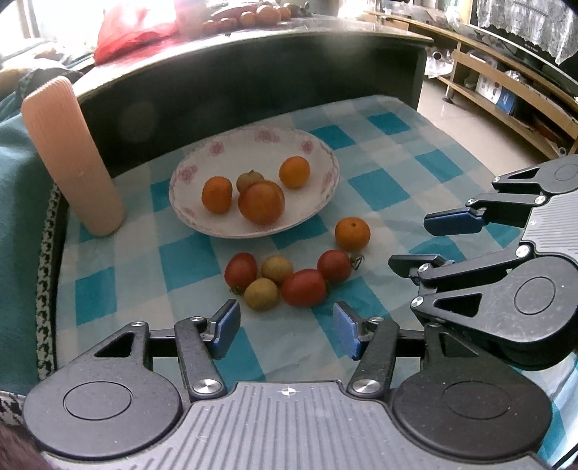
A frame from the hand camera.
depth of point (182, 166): 27 cm
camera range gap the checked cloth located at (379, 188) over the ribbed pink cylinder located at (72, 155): 11 cm
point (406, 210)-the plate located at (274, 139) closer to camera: point (406, 210)
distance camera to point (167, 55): 24 cm
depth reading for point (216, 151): 30 cm
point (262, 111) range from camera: 35 cm
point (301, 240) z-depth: 25 cm
